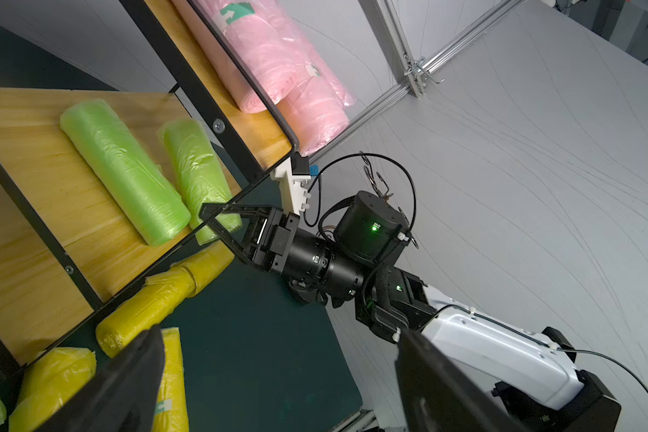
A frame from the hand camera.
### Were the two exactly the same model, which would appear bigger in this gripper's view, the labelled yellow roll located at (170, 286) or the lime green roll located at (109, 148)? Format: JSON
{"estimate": "the lime green roll"}

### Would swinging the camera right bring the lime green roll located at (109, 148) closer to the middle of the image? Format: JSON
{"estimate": "no"}

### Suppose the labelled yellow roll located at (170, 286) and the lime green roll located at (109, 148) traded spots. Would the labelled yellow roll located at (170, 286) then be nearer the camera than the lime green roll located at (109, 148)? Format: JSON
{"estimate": "yes"}

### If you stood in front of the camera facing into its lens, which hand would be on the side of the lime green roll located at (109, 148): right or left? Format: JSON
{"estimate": "right"}

